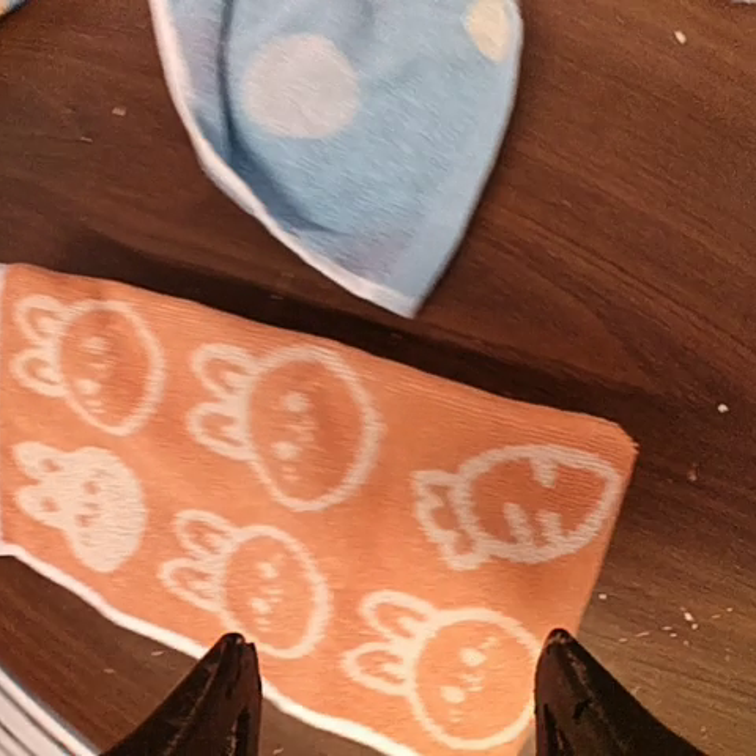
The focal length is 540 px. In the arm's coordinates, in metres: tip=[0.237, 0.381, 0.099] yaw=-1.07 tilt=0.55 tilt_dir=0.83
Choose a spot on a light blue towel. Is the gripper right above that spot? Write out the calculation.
Light blue towel: at (348, 118)
Where the gripper would land: (434, 575)
Gap right in the image ≈ -0.029 m
Gap up in the image ≈ 0.158 m
Image right, in the arm's axes = (cos(yaw), sin(yaw)) = (cos(-1.07), sin(-1.07)) = (0.480, -0.877)
Image up, in the arm's axes = (-sin(yaw), cos(yaw)) = (0.877, 0.480)
Move = gap right × image right + gap up × image up = -0.029 × (0.480, -0.877) + 0.158 × (0.877, 0.480) = (0.125, 0.101) m
Goal = tip + move = (0.237, 0.381) + (0.125, 0.101) = (0.362, 0.482) m
Length of the move = √(0.125² + 0.101²) = 0.161 m
Lined up (within 0.02 m)? 0.161 ≥ 0.02, so no
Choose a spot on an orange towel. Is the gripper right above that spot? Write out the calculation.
Orange towel: at (208, 471)
Where the gripper would land: (434, 575)
Gap right in the image ≈ -0.076 m
Gap up in the image ≈ 0.030 m
Image right, in the arm's axes = (cos(yaw), sin(yaw)) = (cos(-1.07), sin(-1.07)) = (0.480, -0.877)
Image up, in the arm's axes = (-sin(yaw), cos(yaw)) = (0.877, 0.480)
Move = gap right × image right + gap up × image up = -0.076 × (0.480, -0.877) + 0.030 × (0.877, 0.480) = (-0.010, 0.081) m
Goal = tip + move = (0.237, 0.381) + (-0.010, 0.081) = (0.227, 0.462) m
Length of the move = √((-0.010)² + 0.081²) = 0.082 m
Lined up (within 0.02 m)? 0.082 ≥ 0.02, so no
